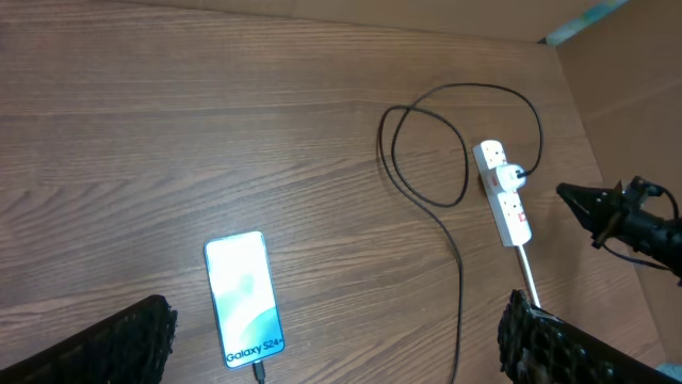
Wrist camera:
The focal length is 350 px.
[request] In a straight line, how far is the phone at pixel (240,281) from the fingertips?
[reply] 380 mm
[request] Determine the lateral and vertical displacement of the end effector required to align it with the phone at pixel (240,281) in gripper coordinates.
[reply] left 130 mm, then down 225 mm
